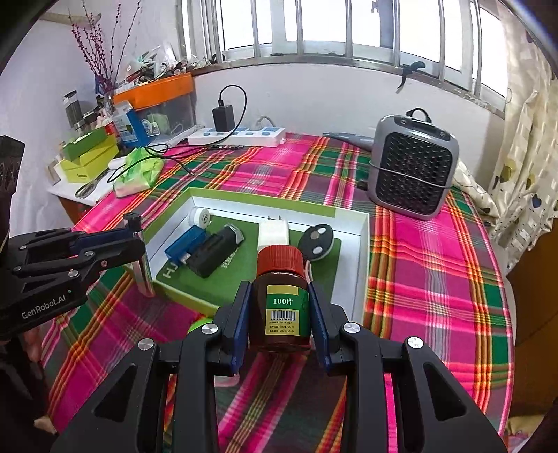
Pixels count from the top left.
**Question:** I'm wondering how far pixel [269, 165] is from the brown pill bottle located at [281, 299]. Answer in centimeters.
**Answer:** ~31.2 cm

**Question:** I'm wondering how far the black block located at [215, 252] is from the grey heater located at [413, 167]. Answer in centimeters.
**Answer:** ~25.1 cm

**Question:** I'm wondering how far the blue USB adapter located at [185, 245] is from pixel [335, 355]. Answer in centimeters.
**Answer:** ~20.3 cm

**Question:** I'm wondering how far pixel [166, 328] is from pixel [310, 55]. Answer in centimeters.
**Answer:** ~68.6 cm

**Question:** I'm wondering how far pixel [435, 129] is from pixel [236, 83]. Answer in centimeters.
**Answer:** ~61.4 cm

